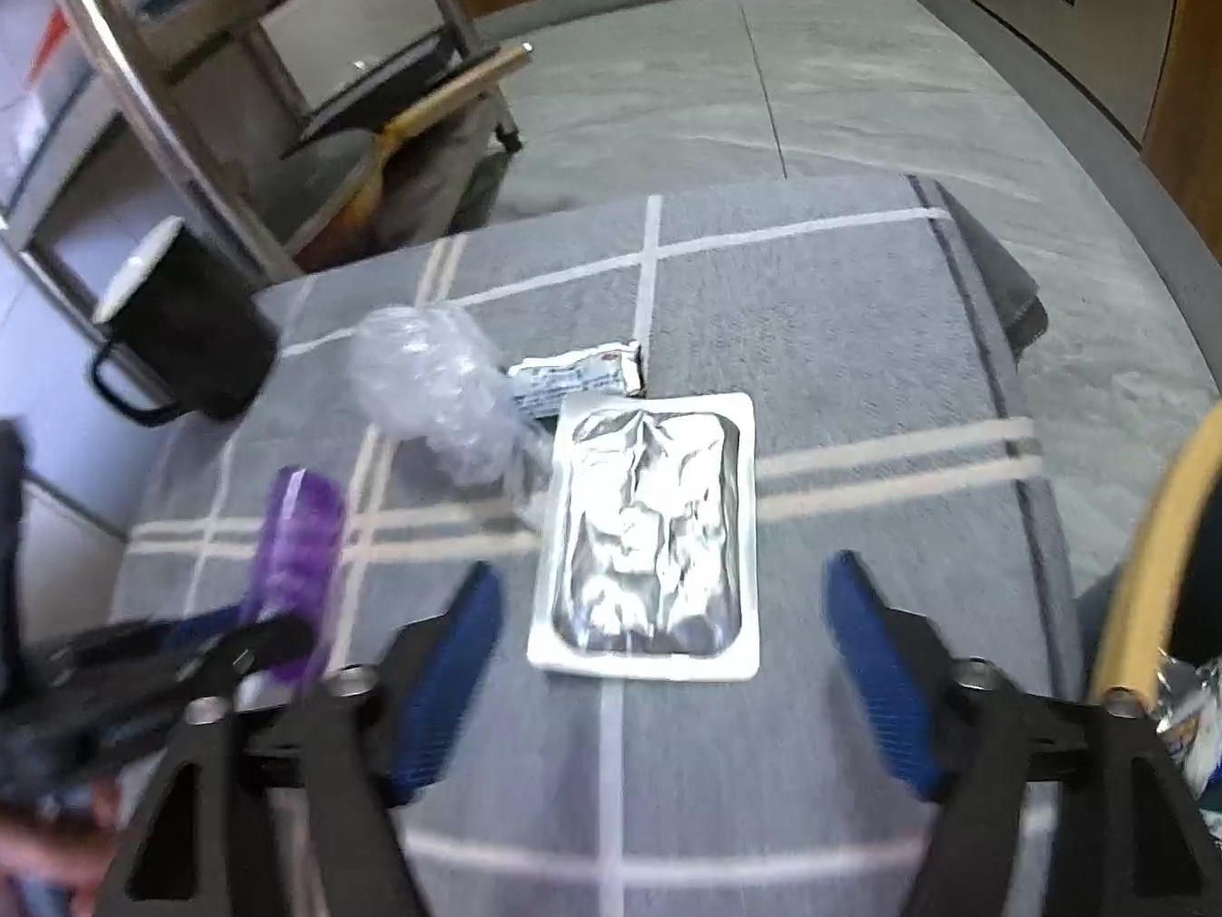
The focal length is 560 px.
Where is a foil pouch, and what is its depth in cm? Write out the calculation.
Position in the image: (649, 539)
Edges: (542, 537), (756, 537)
Span in the image = 756 - 542 = 214 px
Real span ≈ 6.8 cm
Depth = focal length × real span / span in the image = 560 × 6.8 / 214 = 17.8 cm
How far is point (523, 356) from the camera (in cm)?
23.7
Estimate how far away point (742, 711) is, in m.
0.144
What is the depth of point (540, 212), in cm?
70.0
